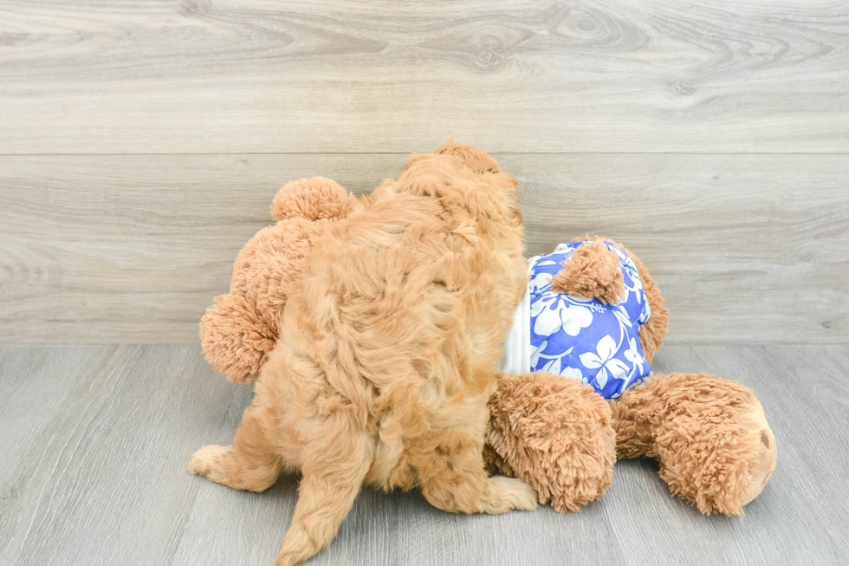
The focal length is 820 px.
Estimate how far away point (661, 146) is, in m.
0.70
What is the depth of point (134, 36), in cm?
66.6
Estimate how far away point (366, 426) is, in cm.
49.5
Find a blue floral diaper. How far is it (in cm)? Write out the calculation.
Location: (582, 328)
Edge pixels: (528, 290), (648, 374)
Size in the image = sqrt((648 - 528)**2 + (374 - 290)**2) = 146 px
True size ~ 10.7 cm
Distance from the camera = focal length * true size / size in the image = 820 * 10.7 / 146 = 60.1 cm
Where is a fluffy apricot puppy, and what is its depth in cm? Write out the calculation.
Location: (390, 352)
Edge pixels: (286, 563), (487, 158)
Size in the image = sqrt((487 - 286)**2 + (563 - 158)**2) = 452 px
True size ~ 28.1 cm
Distance from the camera = focal length * true size / size in the image = 820 * 28.1 / 452 = 51.0 cm
